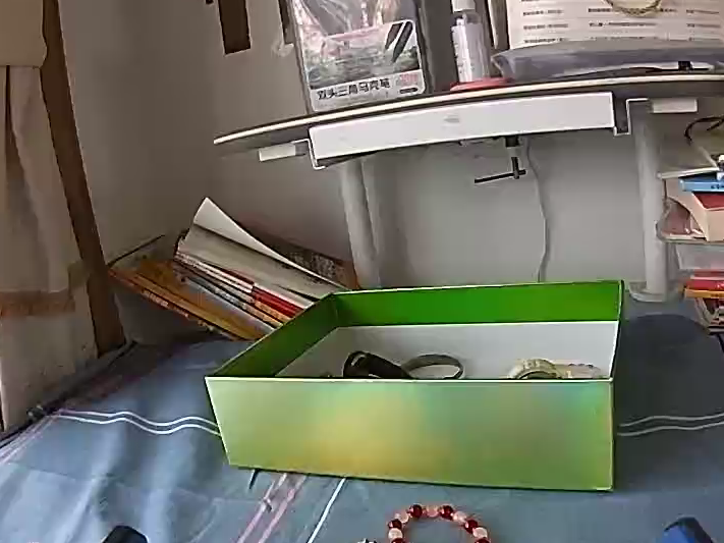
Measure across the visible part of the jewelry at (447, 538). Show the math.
Real size ~ 5.6 cm
Edge pixels: (387, 538), (488, 538)
Size in pixels = 488 - 387 = 101 px
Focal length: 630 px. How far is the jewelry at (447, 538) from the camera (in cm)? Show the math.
Depth = focal length * real size / size in pixels = 630 * 5.6 / 101 = 34.9 cm
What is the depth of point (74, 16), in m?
0.63
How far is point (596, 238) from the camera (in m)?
0.74
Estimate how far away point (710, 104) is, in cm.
59.8
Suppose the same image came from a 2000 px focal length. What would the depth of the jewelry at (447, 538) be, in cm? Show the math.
Depth = focal length * real size / size in pixels = 2000 * 5.6 / 101 = 110.9 cm
